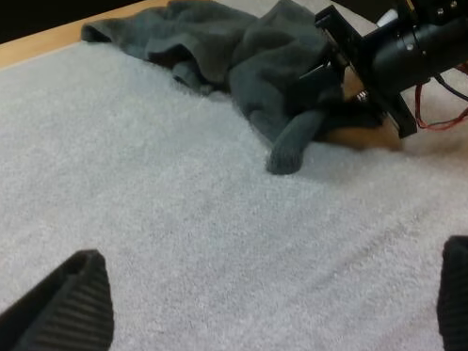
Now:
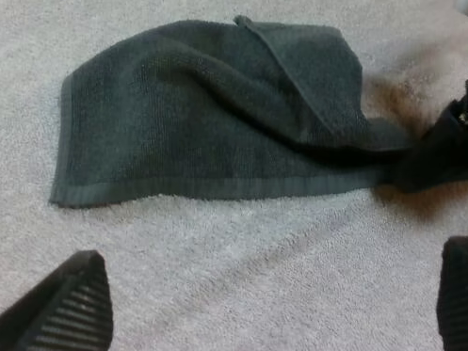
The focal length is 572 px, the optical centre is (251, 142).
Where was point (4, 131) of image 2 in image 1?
hidden
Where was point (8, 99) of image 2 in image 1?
[21, 285]
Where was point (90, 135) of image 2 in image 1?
hidden
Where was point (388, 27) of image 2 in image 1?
[373, 171]
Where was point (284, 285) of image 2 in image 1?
out of view
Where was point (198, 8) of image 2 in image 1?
[195, 174]
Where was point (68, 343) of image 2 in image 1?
on the gripper
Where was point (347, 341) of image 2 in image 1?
out of view
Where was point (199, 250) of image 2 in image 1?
out of view
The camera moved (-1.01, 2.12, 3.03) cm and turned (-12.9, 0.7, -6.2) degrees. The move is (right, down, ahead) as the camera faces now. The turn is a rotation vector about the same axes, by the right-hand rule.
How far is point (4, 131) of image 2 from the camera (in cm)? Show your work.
Same point in image 1: hidden, so can't triangulate
Depth ≈ 42.1 cm
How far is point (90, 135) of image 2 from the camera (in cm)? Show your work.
Same point in image 1: hidden, so can't triangulate
Depth ≈ 43.0 cm
